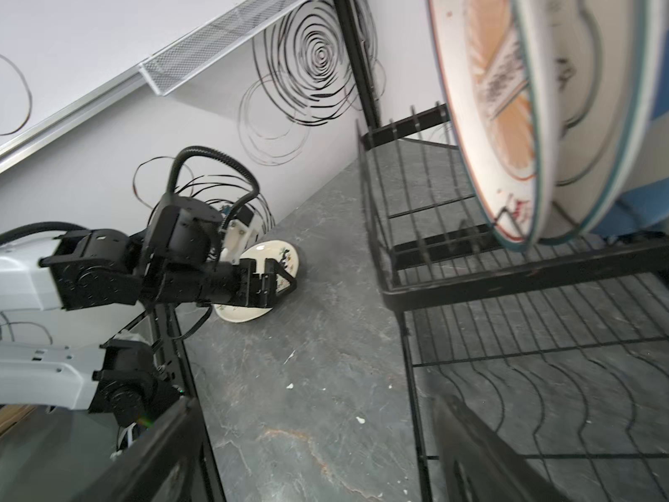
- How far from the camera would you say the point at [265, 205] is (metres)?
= 0.758
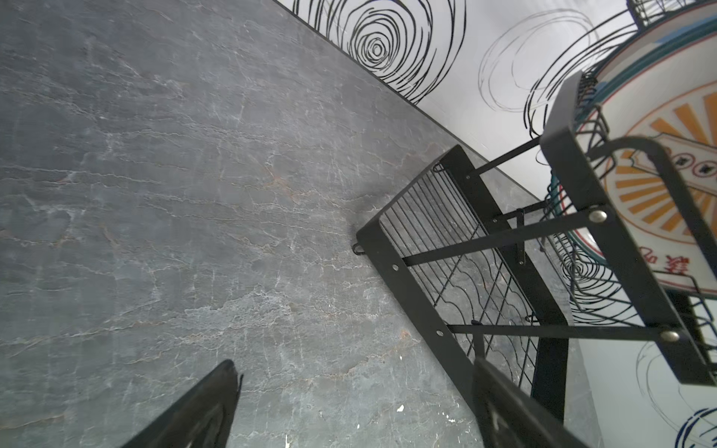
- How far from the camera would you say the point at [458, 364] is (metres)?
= 0.319
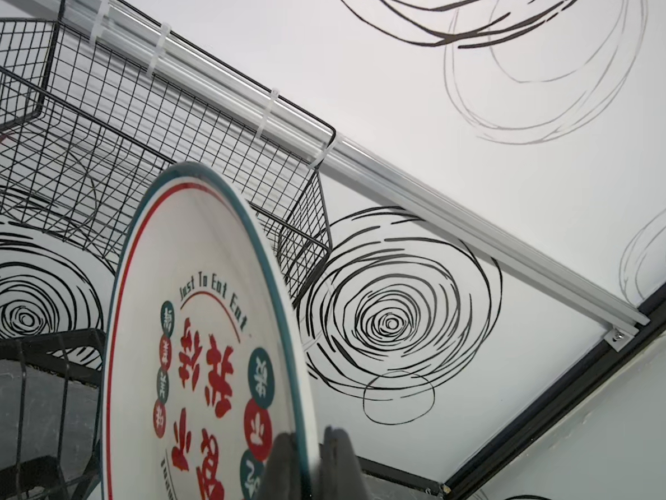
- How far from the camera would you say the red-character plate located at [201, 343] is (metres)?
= 0.153
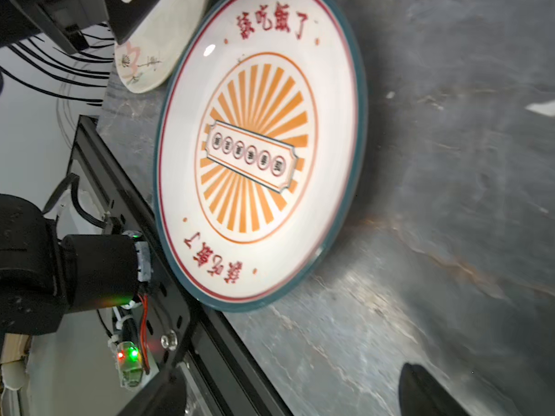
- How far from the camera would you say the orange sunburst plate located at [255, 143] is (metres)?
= 0.215
